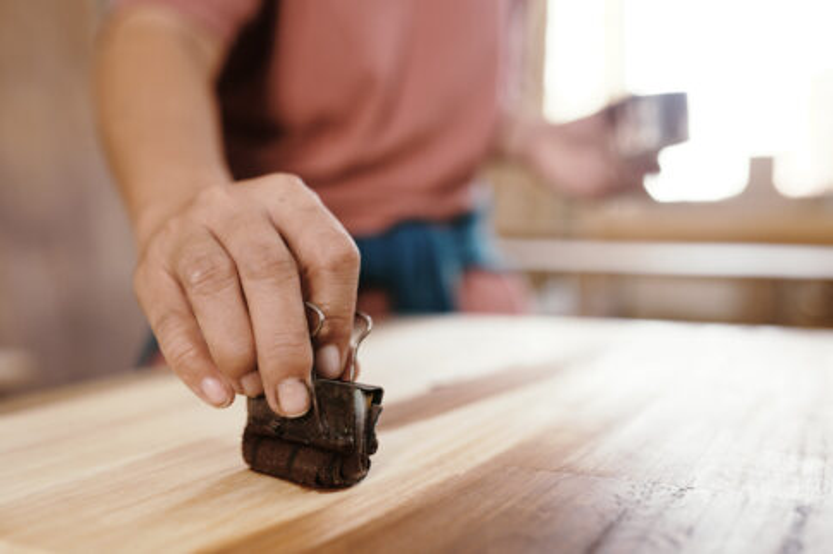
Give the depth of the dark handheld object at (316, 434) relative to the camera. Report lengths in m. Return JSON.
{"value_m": 0.418}

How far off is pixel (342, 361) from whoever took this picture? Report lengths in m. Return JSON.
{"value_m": 0.438}

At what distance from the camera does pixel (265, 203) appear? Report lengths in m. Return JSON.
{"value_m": 0.437}

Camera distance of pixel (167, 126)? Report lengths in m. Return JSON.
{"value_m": 0.576}

